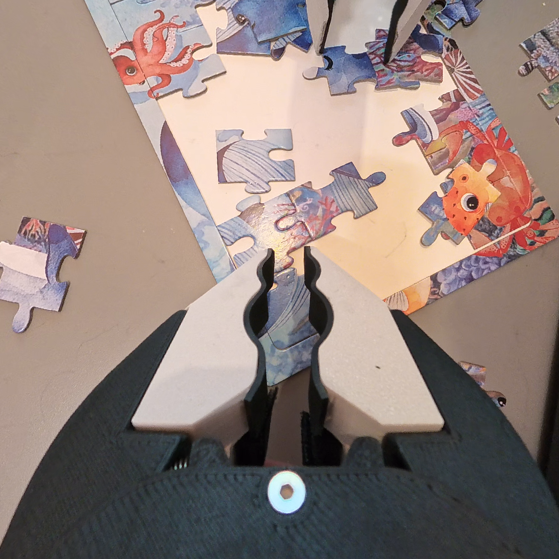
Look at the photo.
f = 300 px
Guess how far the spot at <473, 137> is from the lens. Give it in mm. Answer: 200 mm
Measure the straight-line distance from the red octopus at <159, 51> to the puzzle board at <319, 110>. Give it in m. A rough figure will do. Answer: 0.11 m
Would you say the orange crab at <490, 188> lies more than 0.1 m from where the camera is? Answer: yes
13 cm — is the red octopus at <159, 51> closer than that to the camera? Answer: no
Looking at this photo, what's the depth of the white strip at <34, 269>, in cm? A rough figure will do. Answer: 17 cm
